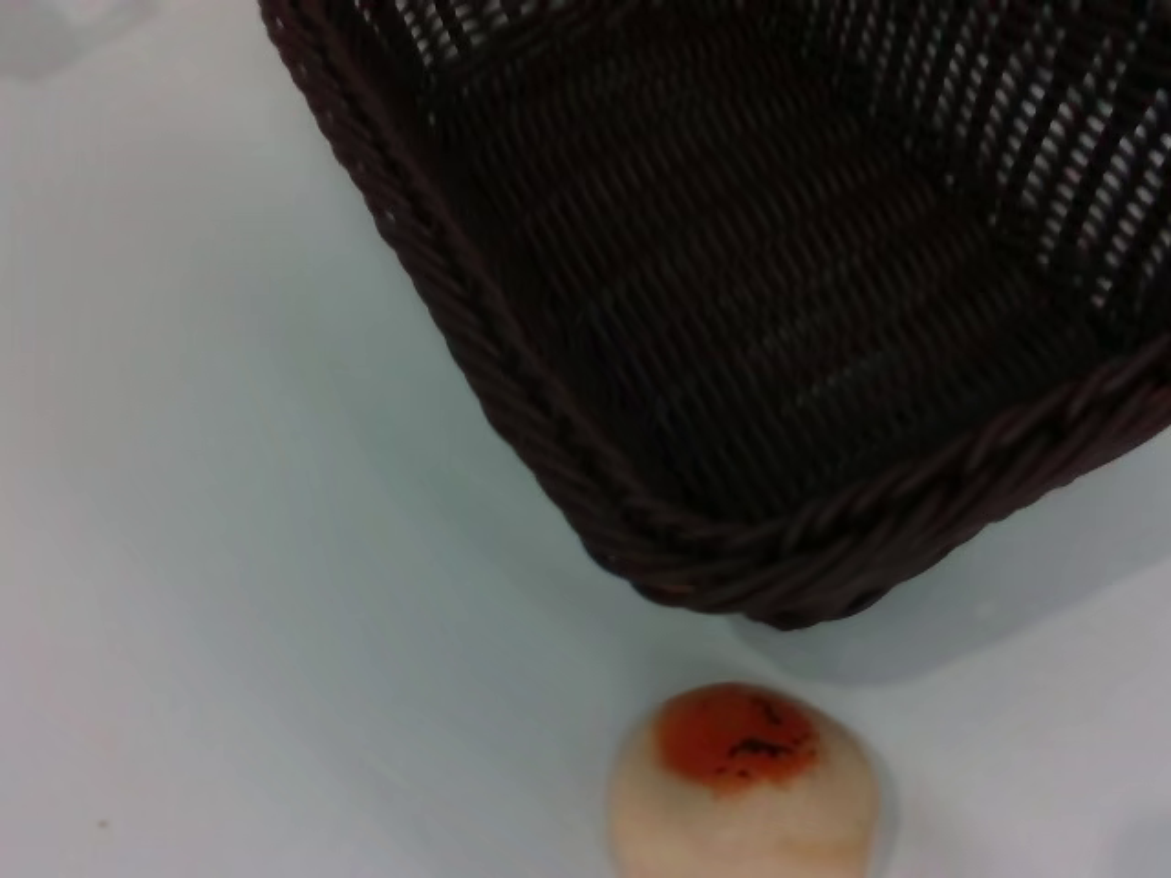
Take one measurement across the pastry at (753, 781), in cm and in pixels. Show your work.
Physical size ≈ 6.0 cm
Edge pixels: (612, 781), (879, 781)
Size in the image = 879 - 612 = 267 px
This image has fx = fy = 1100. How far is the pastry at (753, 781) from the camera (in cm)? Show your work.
Distance = focal length * physical size / size in the image = 1100 * 6.0 / 267 = 24.7 cm
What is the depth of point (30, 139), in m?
0.43
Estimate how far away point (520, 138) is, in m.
0.39
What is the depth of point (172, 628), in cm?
31.1
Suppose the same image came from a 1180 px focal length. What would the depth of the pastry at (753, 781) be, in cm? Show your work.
Distance = focal length * physical size / size in the image = 1180 * 6.0 / 267 = 26.5 cm
